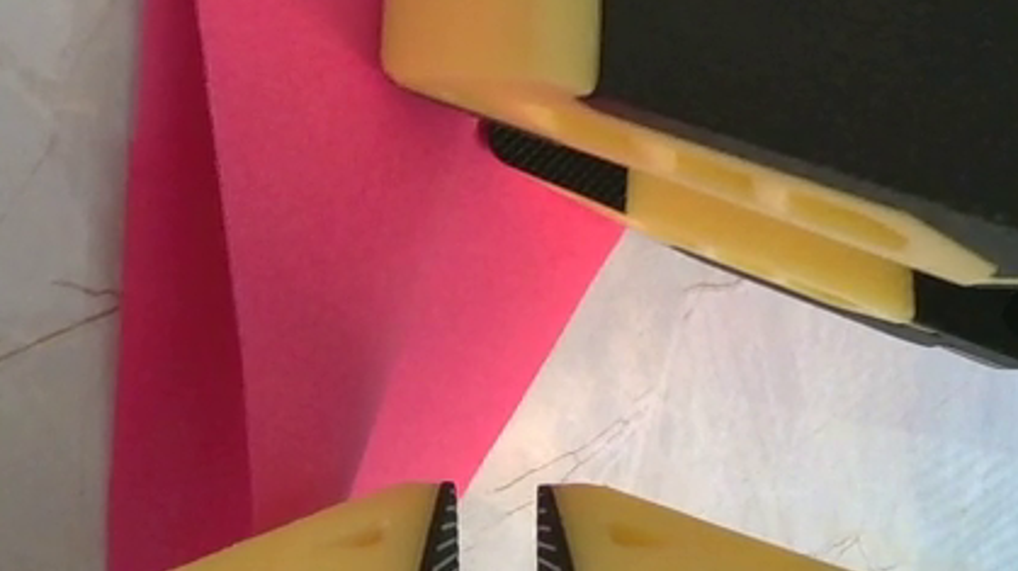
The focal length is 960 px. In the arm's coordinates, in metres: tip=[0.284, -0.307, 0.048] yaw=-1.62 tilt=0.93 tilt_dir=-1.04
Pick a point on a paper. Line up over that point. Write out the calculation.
Paper: pixel (353, 290)
Where the gripper would land: (324, 475)
Offset right in the image ≈ 0.004 m
Offset up in the image ≈ 0.021 m
Image right, in the arm's axes = (cos(yaw), sin(yaw)) = (cos(-1.62), sin(-1.62)) = (-0.049, -0.999)
Image up, in the arm's axes = (-sin(yaw), cos(yaw)) = (0.999, -0.049)
Move = offset right × image right + offset up × image up = 0.004 × (-0.049, -0.999) + 0.021 × (0.999, -0.049) = (0.021, -0.005) m
New position = tip + move = (0.284, -0.307) + (0.021, -0.005) = (0.305, -0.312) m
Length of the move = √(0.021² + (-0.005)²) = 0.022 m
Already lined up (within 0.02 m)? 0.022 ≥ 0.02, so no
